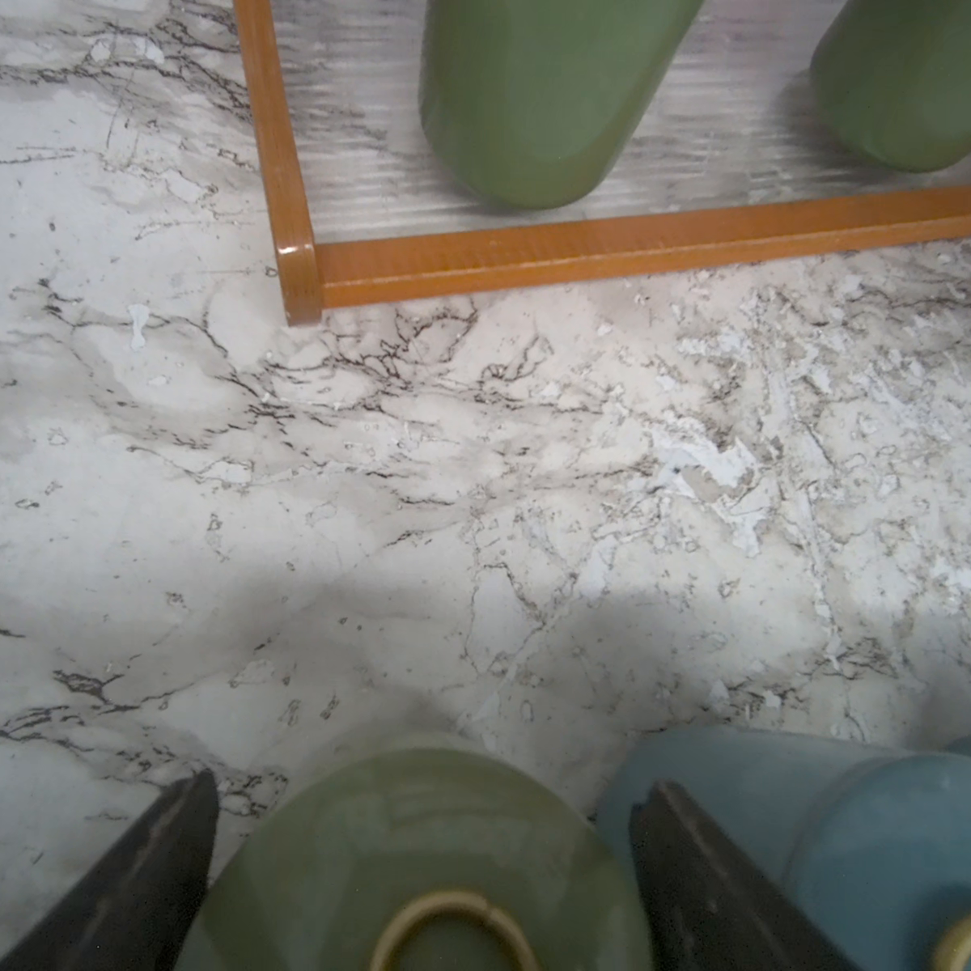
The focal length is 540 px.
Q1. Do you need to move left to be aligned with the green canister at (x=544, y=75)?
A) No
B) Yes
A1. A

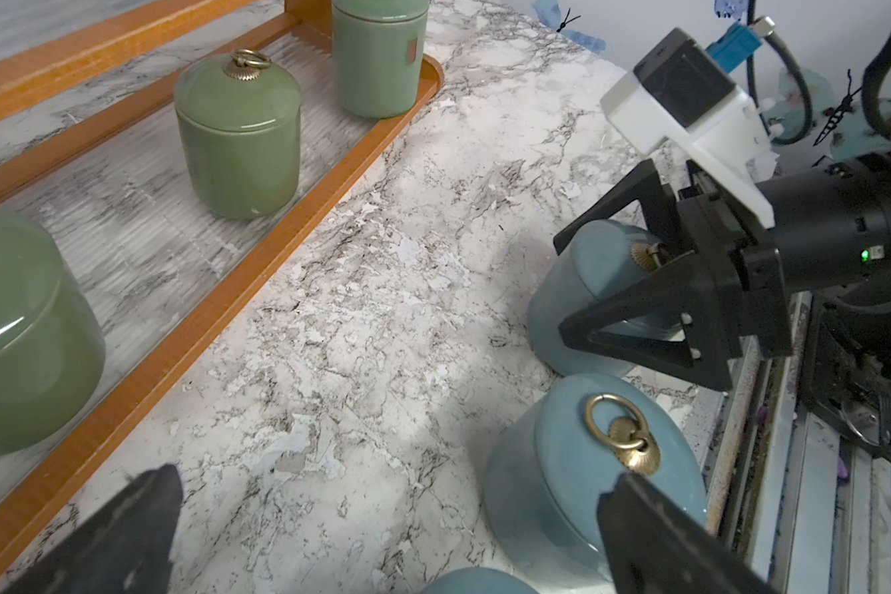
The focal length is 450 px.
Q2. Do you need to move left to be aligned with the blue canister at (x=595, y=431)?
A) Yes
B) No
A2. B

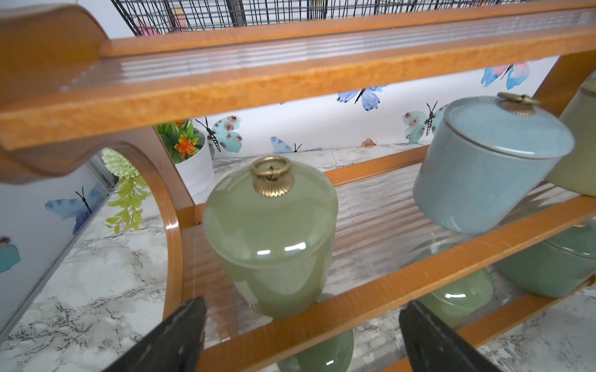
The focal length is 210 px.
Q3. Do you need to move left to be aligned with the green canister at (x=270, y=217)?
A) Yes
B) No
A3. A

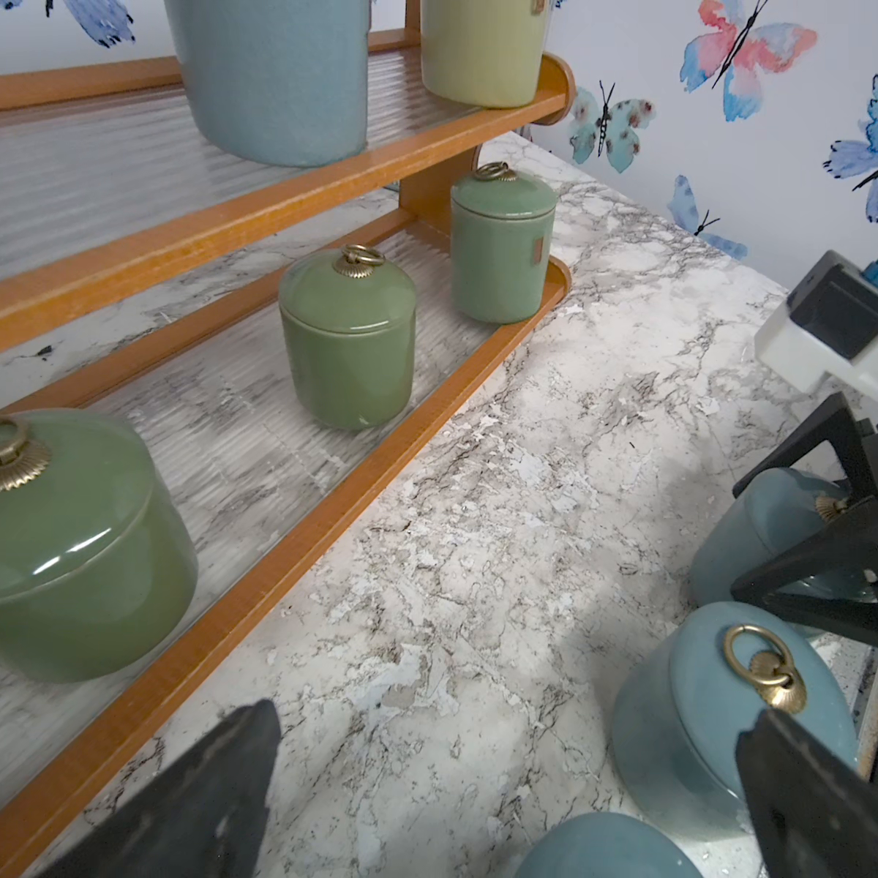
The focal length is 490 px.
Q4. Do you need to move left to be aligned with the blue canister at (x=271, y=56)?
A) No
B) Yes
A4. B

